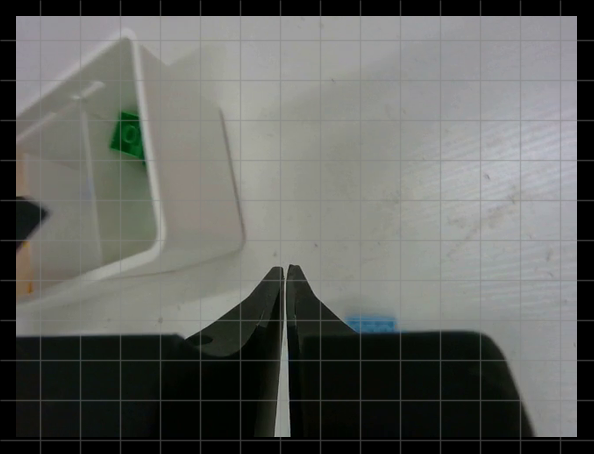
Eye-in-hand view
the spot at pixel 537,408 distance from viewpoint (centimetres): 17.9
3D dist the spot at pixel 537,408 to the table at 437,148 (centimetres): 15.2
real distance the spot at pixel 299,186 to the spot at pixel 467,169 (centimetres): 11.0
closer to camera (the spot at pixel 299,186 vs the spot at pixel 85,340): spot at pixel 85,340
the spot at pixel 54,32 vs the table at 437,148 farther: spot at pixel 54,32
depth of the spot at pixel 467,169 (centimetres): 20.2
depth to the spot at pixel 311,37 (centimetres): 25.4
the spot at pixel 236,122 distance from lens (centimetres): 27.9
